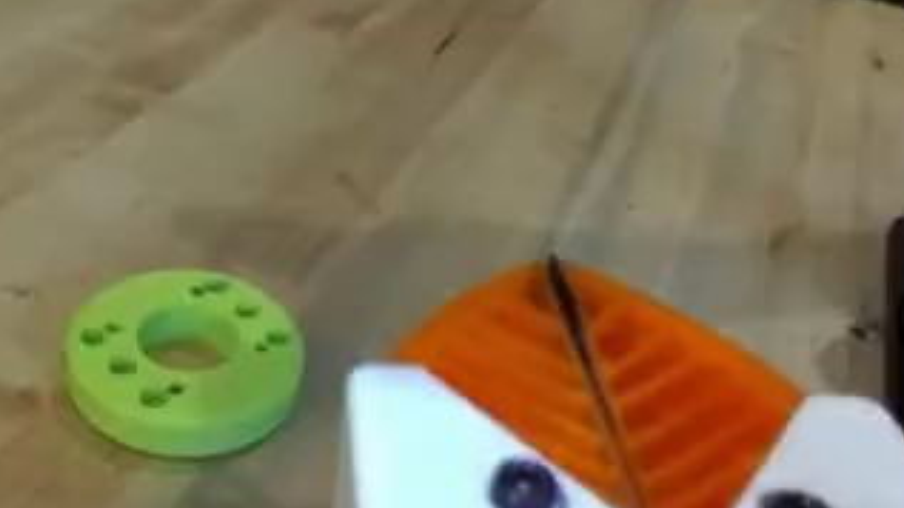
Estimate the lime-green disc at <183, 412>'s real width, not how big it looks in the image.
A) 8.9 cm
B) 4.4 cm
A
